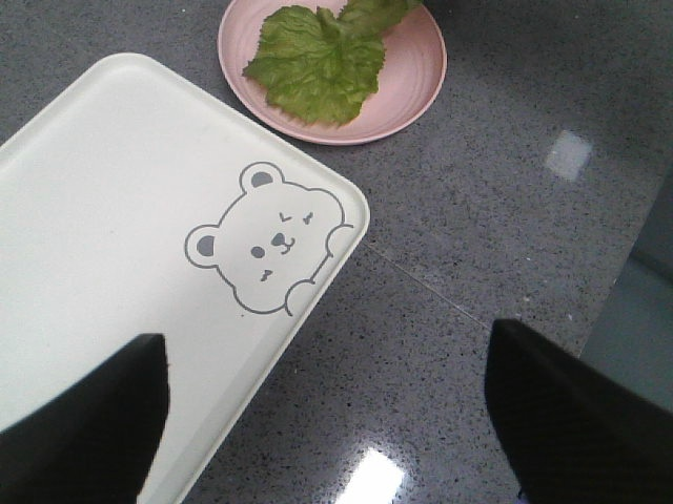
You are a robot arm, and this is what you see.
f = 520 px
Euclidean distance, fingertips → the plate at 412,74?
39.9 cm.
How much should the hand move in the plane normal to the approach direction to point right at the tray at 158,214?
Left 12.2 cm and down 6.4 cm.
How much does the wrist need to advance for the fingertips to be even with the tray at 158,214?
27.8 cm.
